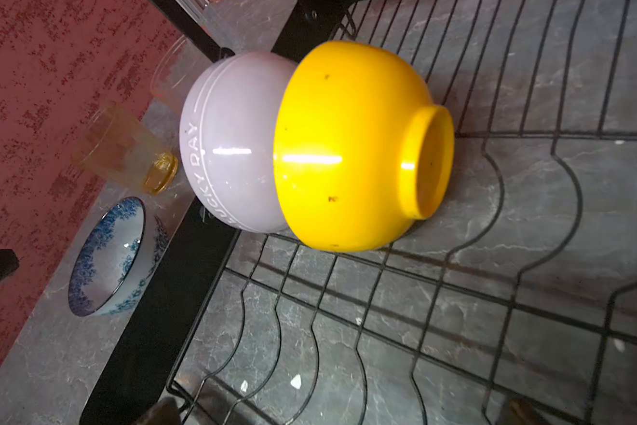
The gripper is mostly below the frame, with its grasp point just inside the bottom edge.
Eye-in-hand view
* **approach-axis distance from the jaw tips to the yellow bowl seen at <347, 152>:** 78mm.
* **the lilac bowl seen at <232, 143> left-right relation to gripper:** Left.
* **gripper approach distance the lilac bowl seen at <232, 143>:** 120mm.
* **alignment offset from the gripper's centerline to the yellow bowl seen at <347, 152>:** Right: 8mm / up: 53mm.
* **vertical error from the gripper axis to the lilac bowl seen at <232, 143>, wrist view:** Up: 48mm.
